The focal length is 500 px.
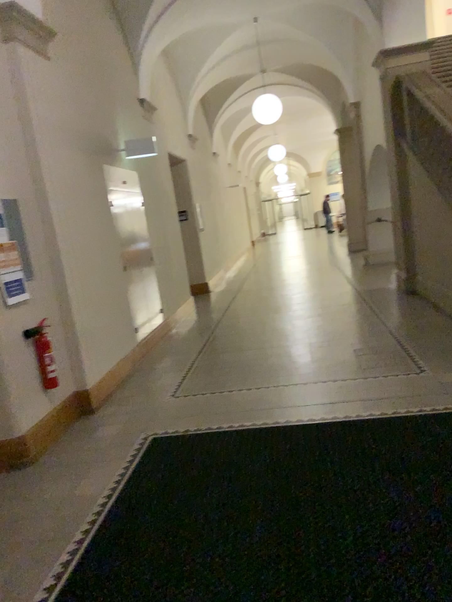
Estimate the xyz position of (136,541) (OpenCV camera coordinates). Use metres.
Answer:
(-0.42, 1.17, 2.36)

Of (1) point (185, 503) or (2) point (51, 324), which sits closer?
(1) point (185, 503)

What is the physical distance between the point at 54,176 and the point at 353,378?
3.00 metres

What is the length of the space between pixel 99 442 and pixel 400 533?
217cm

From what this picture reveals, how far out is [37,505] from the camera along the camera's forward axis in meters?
2.82

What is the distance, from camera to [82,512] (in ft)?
8.73

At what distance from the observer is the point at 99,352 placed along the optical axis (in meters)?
4.65

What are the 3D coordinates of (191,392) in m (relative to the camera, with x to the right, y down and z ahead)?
(-0.30, 0.85, 4.31)

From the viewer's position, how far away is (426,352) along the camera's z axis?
4391 millimetres

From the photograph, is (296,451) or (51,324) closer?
(296,451)

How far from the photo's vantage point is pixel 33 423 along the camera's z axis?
361cm

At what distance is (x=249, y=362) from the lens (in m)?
4.91

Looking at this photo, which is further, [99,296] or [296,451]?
[99,296]

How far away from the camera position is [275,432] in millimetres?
3311

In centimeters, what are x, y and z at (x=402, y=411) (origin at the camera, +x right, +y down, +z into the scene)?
(118, 78, 333)

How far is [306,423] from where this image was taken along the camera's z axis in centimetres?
338

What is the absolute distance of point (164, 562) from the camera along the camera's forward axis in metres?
2.19

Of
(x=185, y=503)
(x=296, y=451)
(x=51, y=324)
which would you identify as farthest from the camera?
(x=51, y=324)

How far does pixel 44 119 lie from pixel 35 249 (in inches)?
43.9

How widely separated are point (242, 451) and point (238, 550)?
924 millimetres

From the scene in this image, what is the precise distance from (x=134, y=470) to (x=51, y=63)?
11.4 ft

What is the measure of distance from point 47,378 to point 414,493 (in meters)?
2.61

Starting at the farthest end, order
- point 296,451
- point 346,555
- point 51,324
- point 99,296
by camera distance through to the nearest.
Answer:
point 99,296
point 51,324
point 296,451
point 346,555
